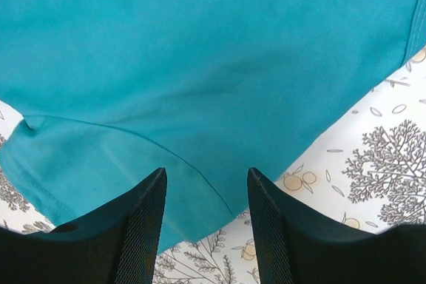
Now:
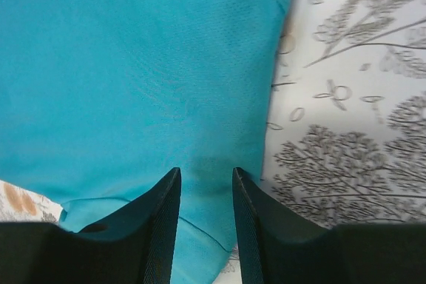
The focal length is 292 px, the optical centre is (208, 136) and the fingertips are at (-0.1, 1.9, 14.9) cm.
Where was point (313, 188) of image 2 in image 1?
[381, 165]
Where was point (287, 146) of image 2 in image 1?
[378, 130]
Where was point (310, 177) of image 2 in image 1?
[384, 157]
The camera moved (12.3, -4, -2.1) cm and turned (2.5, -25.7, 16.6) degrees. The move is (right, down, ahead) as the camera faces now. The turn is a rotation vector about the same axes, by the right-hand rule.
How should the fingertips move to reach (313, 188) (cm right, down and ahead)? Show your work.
Same point in image 1: (381, 165)
Lens distortion: small
With the camera's turn undone = (381, 165) rotated by (-2.5, 25.7, -16.6) degrees = (650, 92)
Disparity in x = 650 - 313 = 337 px
Pixels from centre = 650 - 208 = 442 px
Depth = (focal length × move right - pixels from centre × move ahead) / disparity = (292 × 12.3 - 442 × (-2.1)) / 337 = (3591.6 - (-928.2)) / 337 = 4519.8 / 337 = 13.4 cm
Right of the camera = (x - centre x) × depth / focal length = (313 - 208) × 13.4 / 292 = 4.8 cm
Down from the camera = (y - centre y) × depth / focal length = (188 - 136) × 13.4 / 292 = 2.4 cm
From the fingertips = (right, down, depth) - fingertips = (4.8, 2.4, 13.4) - (-0.1, 1.9, 14.9) = (4.9, 0.5, -1.5) cm
Would the fingertips close on that exact spot? maybe
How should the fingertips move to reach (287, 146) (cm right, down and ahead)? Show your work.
Same point in image 1: (378, 130)
Lens distortion: small
With the camera's turn undone = (378, 130) rotated by (-2.5, 25.7, -16.6) degrees = (621, 44)
Disparity in x = 621 - 287 = 334 px
Pixels from centre = 621 - 208 = 413 px
Depth = (focal length × move right - pixels from centre × move ahead) / disparity = (292 × 12.3 - 413 × (-2.1)) / 334 = (3591.6 - (-867.3)) / 334 = 4458.9 / 334 = 13.3 cm
Right of the camera = (x - centre x) × depth / focal length = (287 - 208) × 13.3 / 292 = 3.6 cm
Down from the camera = (y - centre y) × depth / focal length = (146 - 136) × 13.3 / 292 = 0.5 cm
From the fingertips = (right, down, depth) - fingertips = (3.6, 0.5, 13.3) - (-0.1, 1.9, 14.9) = (3.7, -1.4, -1.6) cm
Would the fingertips close on that exact spot? no
